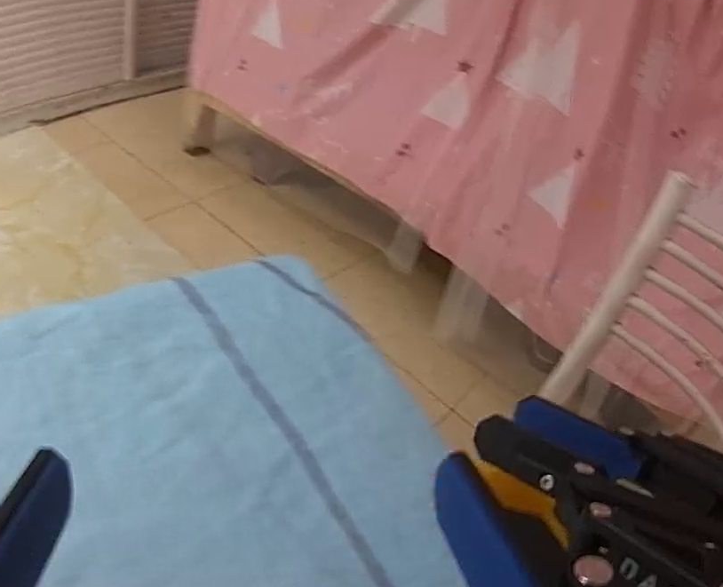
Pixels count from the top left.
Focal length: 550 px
Q1. Of the two, the spot at pixel 340,575 and the spot at pixel 494,13, which is closest to the camera?
A1. the spot at pixel 340,575

Q2. Which is the closer of the two, the spot at pixel 121,129 or the spot at pixel 239,477?
A2. the spot at pixel 239,477

Q3. What distance is the spot at pixel 23,508 from the camera at, in centimeters?
A3. about 7.8 centimetres

Q4. How far is the spot at pixel 157,468 from me, looking through this camera, in centimeters?
A4. about 22.2 centimetres

Q5. Say whether the spot at pixel 171,76 is located less than 90 centimetres from the camera that shot this. Return a boolean.
A5. false

